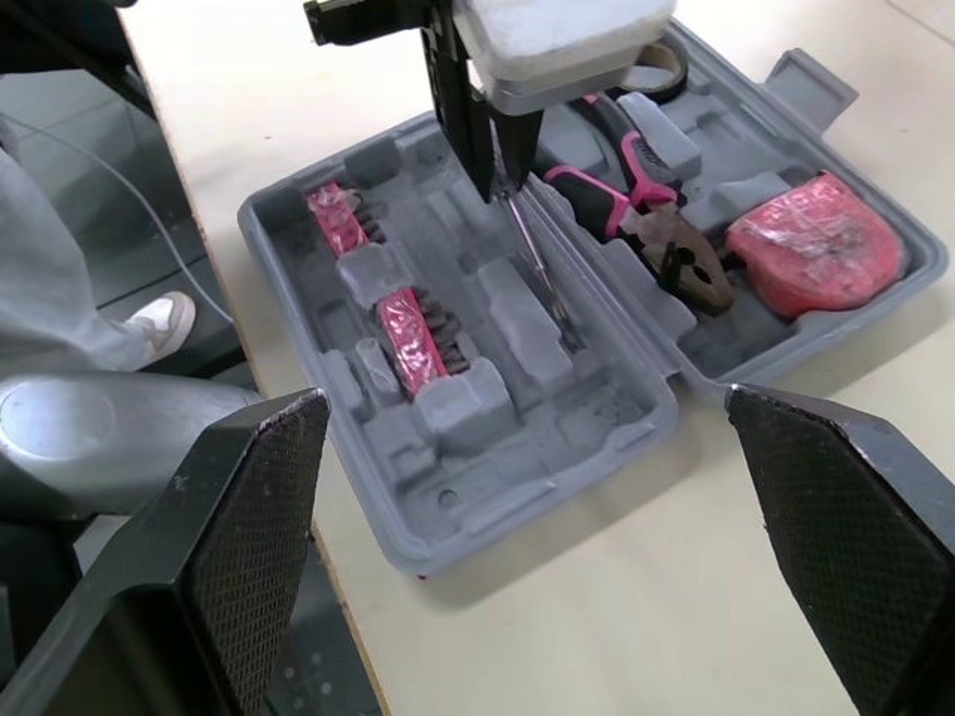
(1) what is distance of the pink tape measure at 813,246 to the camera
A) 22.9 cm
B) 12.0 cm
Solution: A
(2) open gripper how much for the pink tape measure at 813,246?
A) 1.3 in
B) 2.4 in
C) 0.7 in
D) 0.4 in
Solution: B
